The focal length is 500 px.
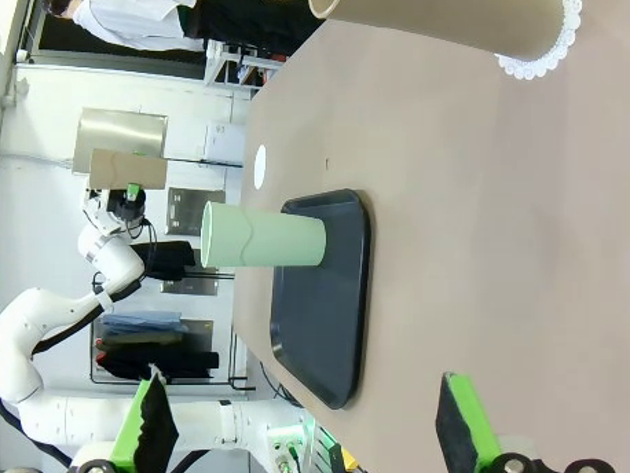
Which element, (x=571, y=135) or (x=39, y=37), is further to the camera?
(x=39, y=37)

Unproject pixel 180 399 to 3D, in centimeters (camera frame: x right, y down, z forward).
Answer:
(-119.6, 145.7, 420.0)

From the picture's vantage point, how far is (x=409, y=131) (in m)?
0.483

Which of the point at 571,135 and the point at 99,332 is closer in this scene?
the point at 571,135

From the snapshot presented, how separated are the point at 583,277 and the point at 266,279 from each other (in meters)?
0.725

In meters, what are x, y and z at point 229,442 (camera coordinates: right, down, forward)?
(-0.186, 0.448, 1.016)

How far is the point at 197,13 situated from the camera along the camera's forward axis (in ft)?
7.387

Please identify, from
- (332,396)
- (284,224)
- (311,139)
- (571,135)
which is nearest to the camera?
(571,135)

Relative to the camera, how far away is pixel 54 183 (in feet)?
12.843

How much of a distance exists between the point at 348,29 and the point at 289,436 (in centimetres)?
82.2

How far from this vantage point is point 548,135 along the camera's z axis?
12.06 inches

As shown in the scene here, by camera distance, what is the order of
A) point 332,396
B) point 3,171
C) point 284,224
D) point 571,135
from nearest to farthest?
point 571,135 < point 332,396 < point 284,224 < point 3,171

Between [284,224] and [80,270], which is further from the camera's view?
[80,270]

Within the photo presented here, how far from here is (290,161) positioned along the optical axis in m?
0.843

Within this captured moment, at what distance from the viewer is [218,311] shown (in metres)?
4.364

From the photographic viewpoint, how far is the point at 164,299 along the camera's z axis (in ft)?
13.731

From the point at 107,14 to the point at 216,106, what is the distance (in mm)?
2303

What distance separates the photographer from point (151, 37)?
8.023ft

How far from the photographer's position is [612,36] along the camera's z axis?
0.250 meters

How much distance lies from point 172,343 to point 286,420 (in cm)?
338.4

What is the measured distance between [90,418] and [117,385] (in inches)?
138.68

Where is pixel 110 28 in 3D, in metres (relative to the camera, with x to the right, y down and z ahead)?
(-1.038, -1.077, 2.267)

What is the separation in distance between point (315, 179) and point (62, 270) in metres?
3.862
